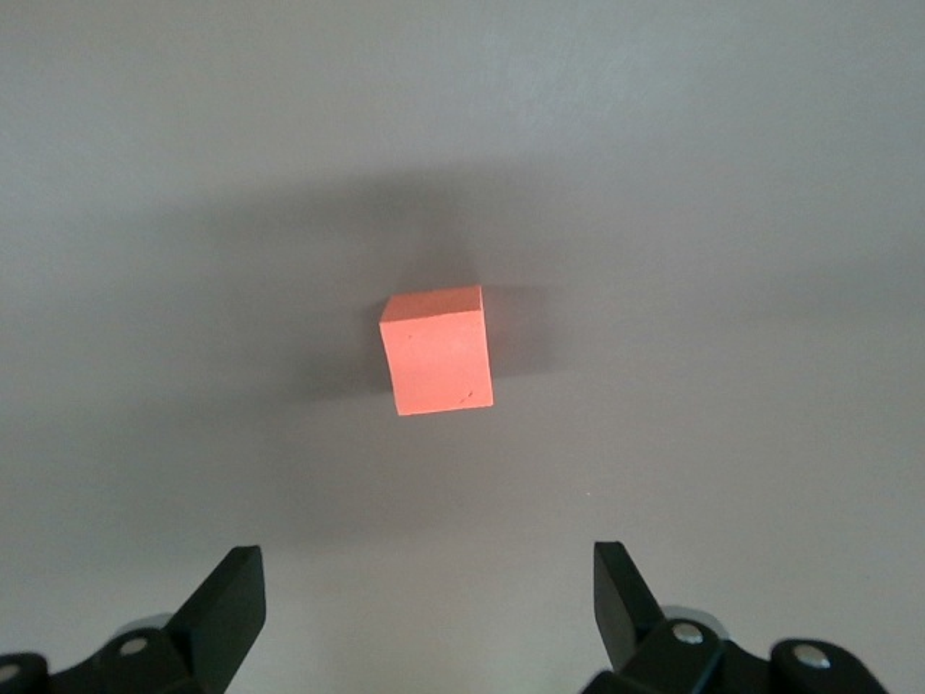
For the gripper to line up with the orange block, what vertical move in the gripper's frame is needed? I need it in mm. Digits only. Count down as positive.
-38

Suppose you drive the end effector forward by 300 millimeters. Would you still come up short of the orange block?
nope

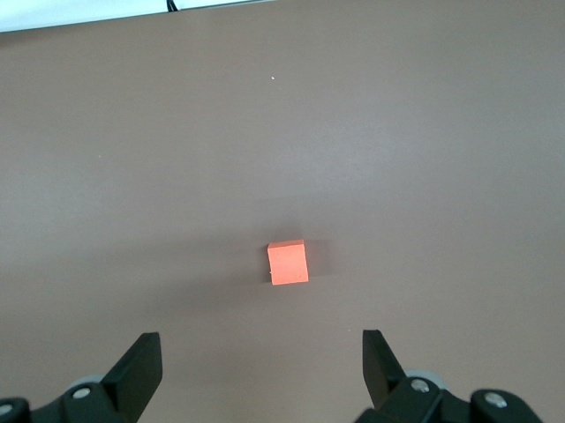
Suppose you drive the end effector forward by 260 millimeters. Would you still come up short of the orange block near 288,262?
yep

